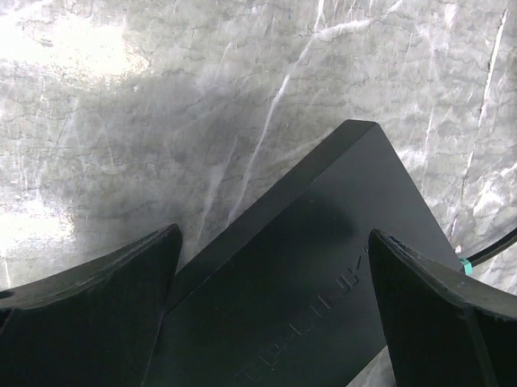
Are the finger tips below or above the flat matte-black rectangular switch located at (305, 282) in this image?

above

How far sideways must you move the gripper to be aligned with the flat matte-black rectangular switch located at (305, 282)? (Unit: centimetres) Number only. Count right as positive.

1.5

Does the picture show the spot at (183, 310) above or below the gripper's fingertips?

below

